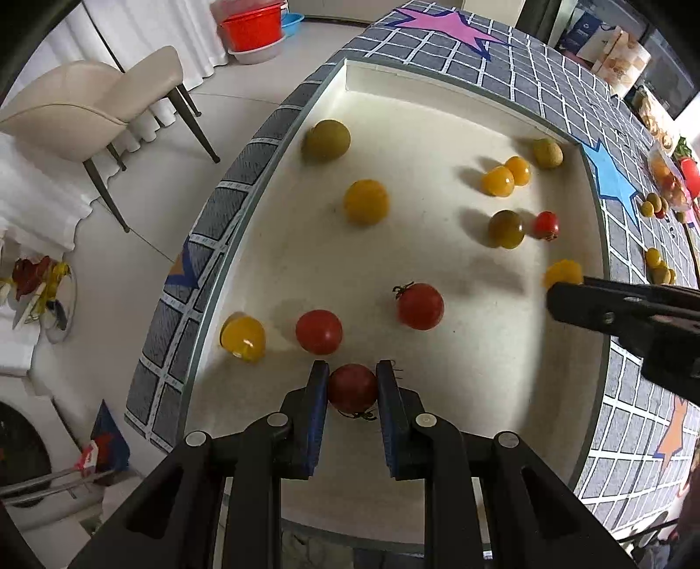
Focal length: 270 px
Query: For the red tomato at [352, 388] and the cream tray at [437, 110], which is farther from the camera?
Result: The cream tray.
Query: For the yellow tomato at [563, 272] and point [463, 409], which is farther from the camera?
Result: Point [463, 409].
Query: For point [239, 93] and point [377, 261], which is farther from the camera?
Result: Point [239, 93].
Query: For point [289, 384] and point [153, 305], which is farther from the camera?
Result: Point [153, 305].
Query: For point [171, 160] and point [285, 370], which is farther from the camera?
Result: Point [171, 160].
